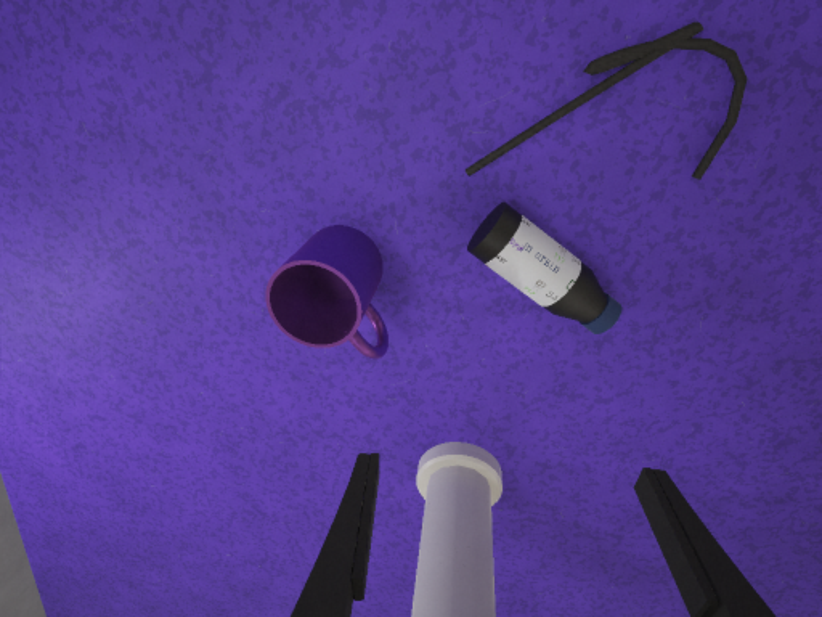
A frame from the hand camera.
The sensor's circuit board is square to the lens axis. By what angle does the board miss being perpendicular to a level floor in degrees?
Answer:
Approximately 61 degrees.
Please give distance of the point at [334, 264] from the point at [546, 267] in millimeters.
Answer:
Approximately 146 millimetres.
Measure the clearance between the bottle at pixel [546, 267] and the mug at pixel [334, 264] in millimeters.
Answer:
Approximately 73 millimetres.
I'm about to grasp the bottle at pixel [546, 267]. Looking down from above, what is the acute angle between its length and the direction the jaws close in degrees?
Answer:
Approximately 34 degrees.
